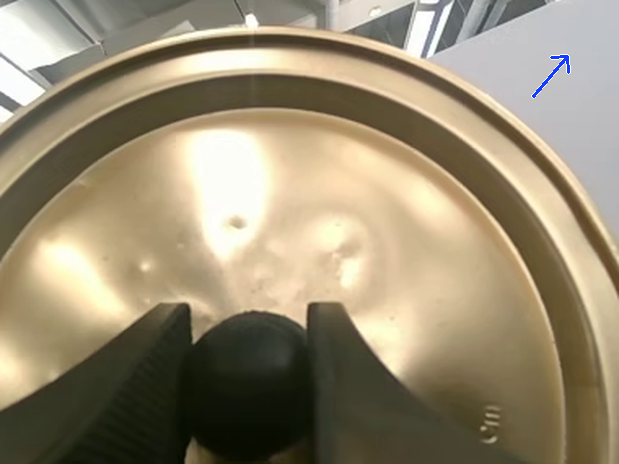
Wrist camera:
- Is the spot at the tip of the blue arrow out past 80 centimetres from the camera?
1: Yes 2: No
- 2
